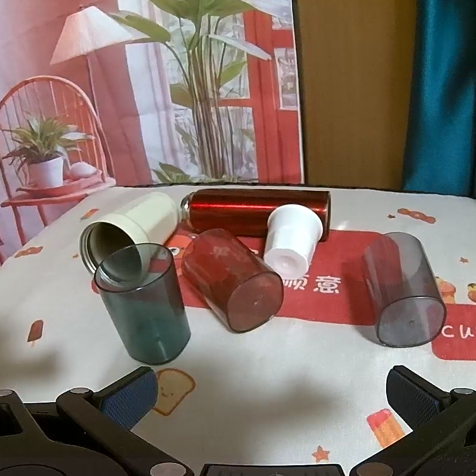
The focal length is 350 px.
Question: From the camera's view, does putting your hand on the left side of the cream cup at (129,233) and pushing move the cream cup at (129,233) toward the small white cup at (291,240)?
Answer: Yes

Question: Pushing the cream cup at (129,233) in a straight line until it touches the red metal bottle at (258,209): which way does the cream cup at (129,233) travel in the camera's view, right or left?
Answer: Right

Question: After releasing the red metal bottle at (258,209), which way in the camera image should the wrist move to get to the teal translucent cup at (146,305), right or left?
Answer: Left

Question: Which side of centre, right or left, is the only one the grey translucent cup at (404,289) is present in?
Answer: Right

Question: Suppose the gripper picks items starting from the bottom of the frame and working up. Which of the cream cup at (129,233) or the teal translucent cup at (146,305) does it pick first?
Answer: The teal translucent cup

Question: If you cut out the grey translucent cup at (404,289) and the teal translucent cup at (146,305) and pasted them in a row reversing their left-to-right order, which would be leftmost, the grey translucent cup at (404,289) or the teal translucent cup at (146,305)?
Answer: The grey translucent cup

